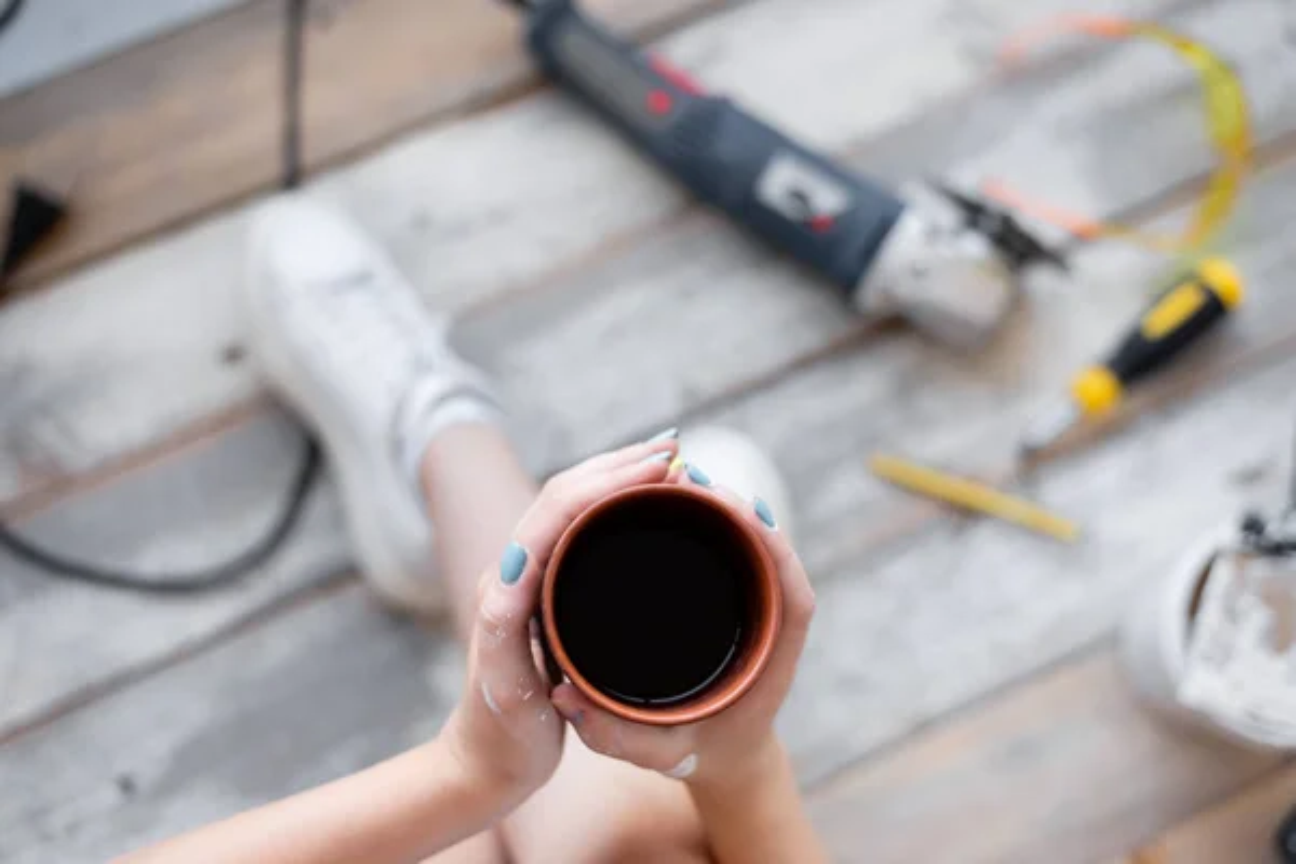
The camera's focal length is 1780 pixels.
### Which one is closer to the lens, the terracotta mug or the yellow measuring tape seen at (1217,119), in this image? Answer in JSON.
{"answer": "terracotta mug"}

### how far between the screwdriver seen at (1145,348) and the terracotta mug seen at (659,605)
(Unit: meters) Round it. Answer in JSON.
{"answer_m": 0.45}

### Would the white sneaker seen at (357,379) make it through a 0.18 meters-wide passage? Answer in JSON.
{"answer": true}

### Compute the real length of the white sneaker seen at (357,379). (Unit: meters) Round it. Answer in JSON.
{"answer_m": 0.24}

